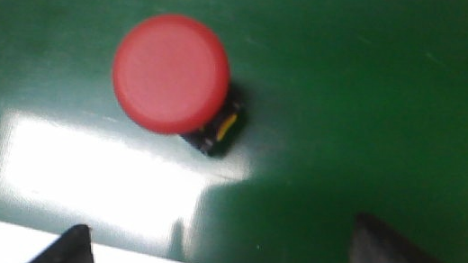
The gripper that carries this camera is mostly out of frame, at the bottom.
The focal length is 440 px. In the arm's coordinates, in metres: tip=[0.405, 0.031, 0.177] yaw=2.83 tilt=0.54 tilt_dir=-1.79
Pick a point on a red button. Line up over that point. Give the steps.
Red button: pixel (171, 76)
Going straight down, the gripper lands at: (239, 235)
Gap right in the image ~ -0.017 m
Gap up in the image ~ 0.052 m
Image right, in the arm's axes = (cos(yaw), sin(yaw)) = (cos(2.83), sin(2.83)) = (-0.952, 0.307)
Image up, in the arm's axes = (-sin(yaw), cos(yaw)) = (-0.307, -0.952)
Move = gap right * image right + gap up * image up = -0.017 * (-0.952, 0.307) + 0.052 * (-0.307, -0.952) = (0.000, -0.055) m
Goal = tip + move = (0.405, 0.031) + (0.000, -0.055) = (0.405, -0.024) m
Length of the move = sqrt(0.000**2 + (-0.055)**2) = 0.055 m
Lined up before moving (within 0.02 m)? 0.055 >= 0.02, so no
